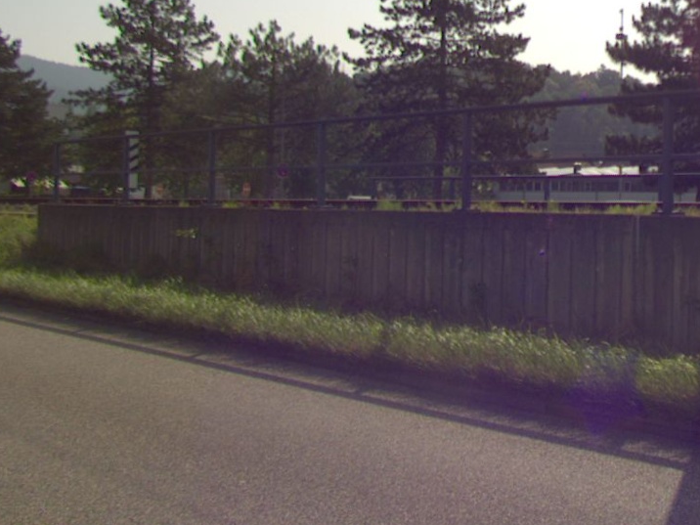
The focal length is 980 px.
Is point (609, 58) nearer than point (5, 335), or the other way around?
point (5, 335)

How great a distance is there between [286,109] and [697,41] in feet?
74.2

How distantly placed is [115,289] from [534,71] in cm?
2694

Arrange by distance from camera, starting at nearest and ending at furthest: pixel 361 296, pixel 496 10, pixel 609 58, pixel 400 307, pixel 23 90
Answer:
pixel 400 307 → pixel 361 296 → pixel 609 58 → pixel 496 10 → pixel 23 90

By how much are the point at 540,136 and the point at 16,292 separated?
24.5 m

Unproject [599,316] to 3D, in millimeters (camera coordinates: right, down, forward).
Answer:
(2068, 454, 7948)

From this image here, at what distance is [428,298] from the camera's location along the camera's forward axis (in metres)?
9.63

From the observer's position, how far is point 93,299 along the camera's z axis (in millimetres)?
11852

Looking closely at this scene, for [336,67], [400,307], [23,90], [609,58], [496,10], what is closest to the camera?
[400,307]

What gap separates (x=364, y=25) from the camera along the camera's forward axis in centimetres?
3587

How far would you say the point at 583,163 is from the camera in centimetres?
831

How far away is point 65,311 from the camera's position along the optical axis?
40.4ft

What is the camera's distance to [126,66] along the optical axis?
54.2m

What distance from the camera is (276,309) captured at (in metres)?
10.3

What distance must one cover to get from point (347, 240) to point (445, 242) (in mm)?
1465

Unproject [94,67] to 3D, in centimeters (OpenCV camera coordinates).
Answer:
(-1255, -966, 5219)

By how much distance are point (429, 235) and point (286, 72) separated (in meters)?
35.8

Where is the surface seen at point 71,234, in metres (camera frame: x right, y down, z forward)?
(-4.10, -0.46, 16.05)

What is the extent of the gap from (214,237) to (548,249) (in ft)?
18.0

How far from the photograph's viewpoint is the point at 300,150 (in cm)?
4666

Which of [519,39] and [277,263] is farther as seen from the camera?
[519,39]

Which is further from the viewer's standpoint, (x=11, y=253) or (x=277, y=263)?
(x=11, y=253)

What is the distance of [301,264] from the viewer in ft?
37.3
